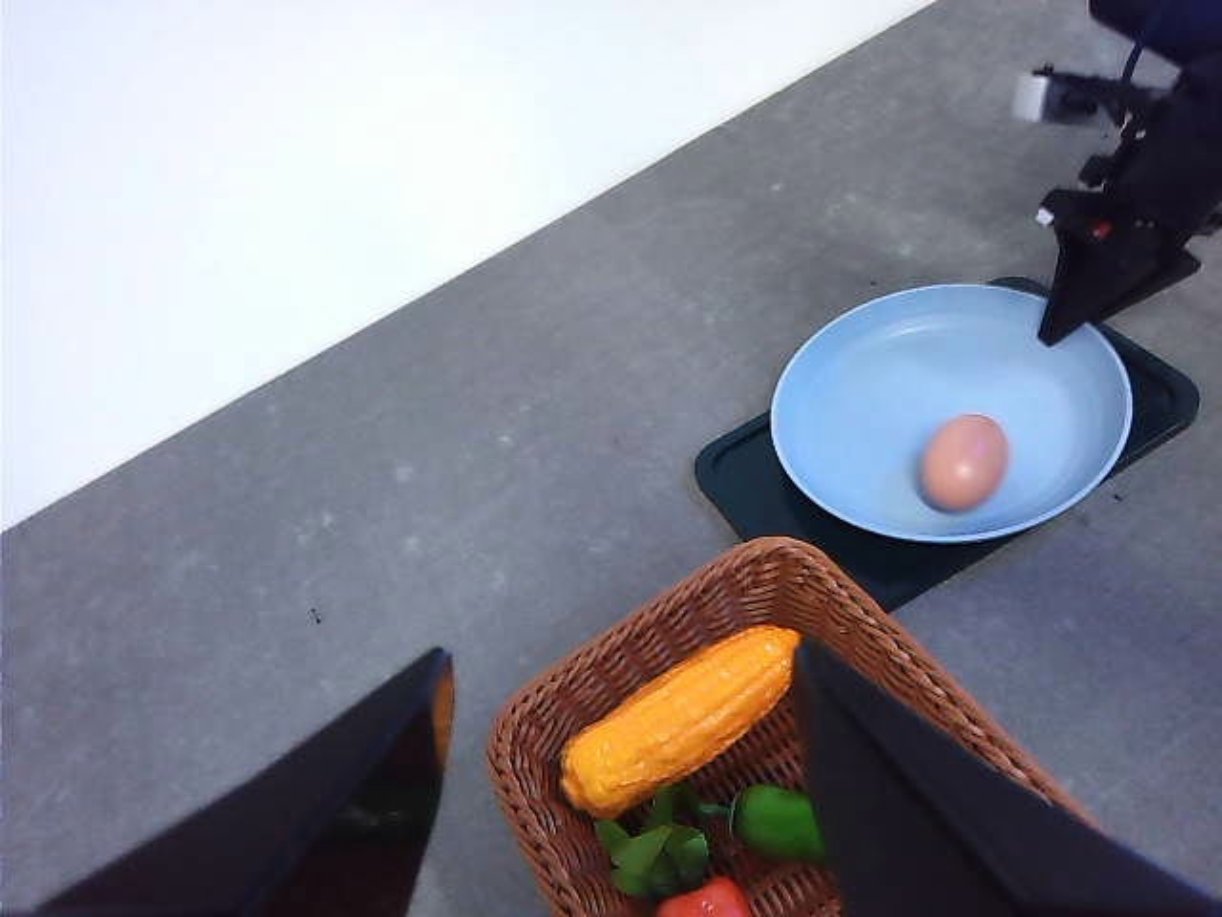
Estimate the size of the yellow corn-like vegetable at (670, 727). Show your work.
Physical size ~ 13.7 cm
Endpoints: (567, 796), (799, 641)
Apparent size = sqrt((799 - 567)**2 + (796 - 641)**2) = 279 px
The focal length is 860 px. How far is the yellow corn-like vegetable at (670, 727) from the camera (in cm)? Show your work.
Distance from the camera = focal length * physical size / apparent size = 860 * 13.7 / 279 = 42.2 cm
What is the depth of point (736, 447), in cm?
59.1
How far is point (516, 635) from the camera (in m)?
0.545
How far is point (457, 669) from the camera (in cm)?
54.1
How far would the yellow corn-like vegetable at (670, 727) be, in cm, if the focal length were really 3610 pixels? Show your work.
Distance from the camera = focal length * physical size / apparent size = 3610 * 13.7 / 279 = 177.3 cm
